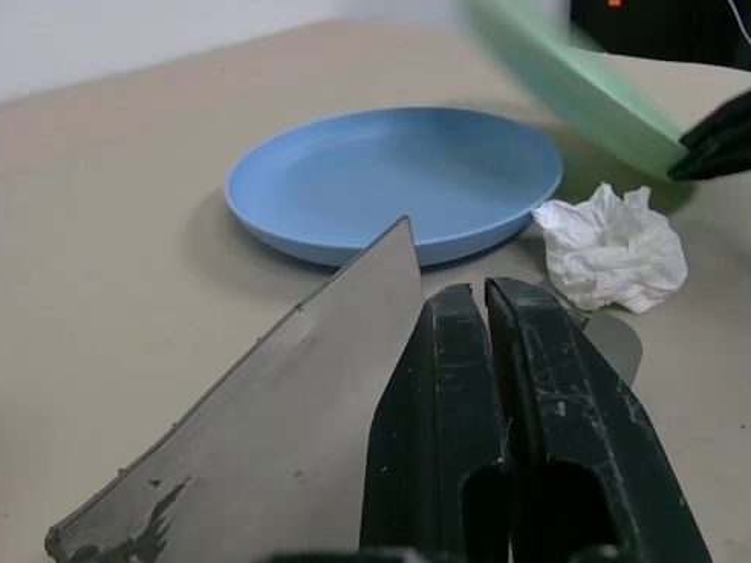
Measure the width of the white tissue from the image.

Something like 5.0 centimeters.

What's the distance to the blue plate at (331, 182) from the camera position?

Maybe 35.6 centimeters.

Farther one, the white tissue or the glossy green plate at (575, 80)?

My answer is the glossy green plate.

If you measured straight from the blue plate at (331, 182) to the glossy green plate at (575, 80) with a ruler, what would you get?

That's roughly 15.2 centimeters.

